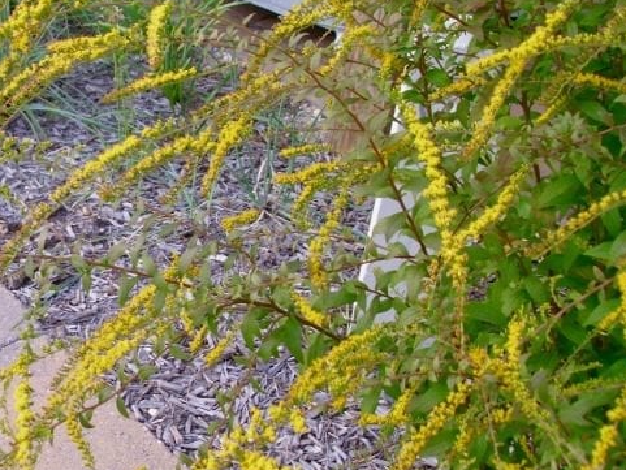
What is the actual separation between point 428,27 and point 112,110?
210cm

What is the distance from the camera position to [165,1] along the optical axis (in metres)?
1.51

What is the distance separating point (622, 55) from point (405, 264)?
527 mm

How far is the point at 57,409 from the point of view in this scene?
1436 millimetres

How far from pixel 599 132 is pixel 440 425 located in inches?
21.7

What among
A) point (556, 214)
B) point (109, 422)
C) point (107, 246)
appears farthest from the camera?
point (107, 246)

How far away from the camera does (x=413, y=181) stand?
5.14 feet

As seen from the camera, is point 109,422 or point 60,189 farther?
point 109,422

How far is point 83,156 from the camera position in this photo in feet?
11.3

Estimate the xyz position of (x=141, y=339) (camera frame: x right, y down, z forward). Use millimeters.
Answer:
(-274, 166, 1510)

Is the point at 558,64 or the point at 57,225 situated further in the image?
the point at 57,225

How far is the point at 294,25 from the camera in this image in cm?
158

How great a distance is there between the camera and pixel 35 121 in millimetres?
3554

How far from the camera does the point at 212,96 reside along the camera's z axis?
3.35 metres

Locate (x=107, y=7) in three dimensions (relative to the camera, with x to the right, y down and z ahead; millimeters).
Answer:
(-378, -419, 1744)

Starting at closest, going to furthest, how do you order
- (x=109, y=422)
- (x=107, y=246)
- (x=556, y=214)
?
(x=556, y=214) < (x=109, y=422) < (x=107, y=246)

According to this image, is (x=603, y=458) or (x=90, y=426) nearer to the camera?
(x=603, y=458)

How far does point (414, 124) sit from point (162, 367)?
1463mm

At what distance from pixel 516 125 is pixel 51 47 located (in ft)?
2.51

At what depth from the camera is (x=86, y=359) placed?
1449 mm

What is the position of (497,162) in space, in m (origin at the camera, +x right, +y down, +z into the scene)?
(0.31, -0.12, 1.66)

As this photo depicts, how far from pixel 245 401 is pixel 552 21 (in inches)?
57.1

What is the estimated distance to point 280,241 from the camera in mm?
2949
